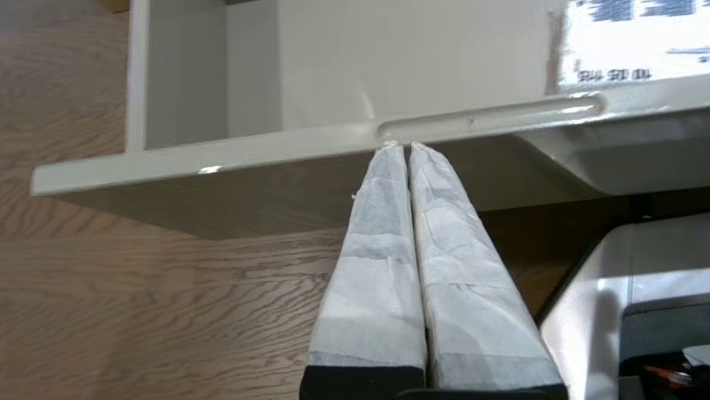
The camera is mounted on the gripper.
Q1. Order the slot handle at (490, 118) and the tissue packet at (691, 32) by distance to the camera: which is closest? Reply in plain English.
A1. The nearer one is the slot handle.

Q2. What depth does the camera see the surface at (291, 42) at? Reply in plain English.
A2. About 549 mm from the camera.

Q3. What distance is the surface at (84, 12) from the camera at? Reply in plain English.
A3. Around 1141 mm.

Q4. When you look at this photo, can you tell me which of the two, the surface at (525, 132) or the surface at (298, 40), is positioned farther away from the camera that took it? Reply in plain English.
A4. My answer is the surface at (298, 40).

